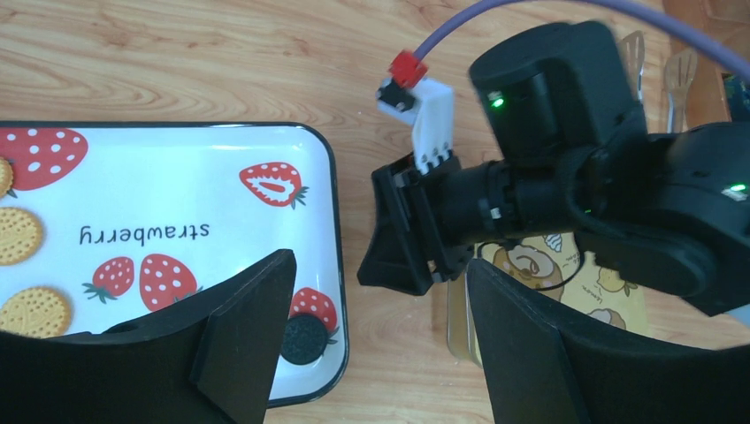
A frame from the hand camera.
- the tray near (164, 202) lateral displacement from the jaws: left 20.7 cm
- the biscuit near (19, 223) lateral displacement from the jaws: left 31.6 cm
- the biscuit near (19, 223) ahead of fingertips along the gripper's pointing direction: 11.8 cm
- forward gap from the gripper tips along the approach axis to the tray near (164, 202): 15.4 cm
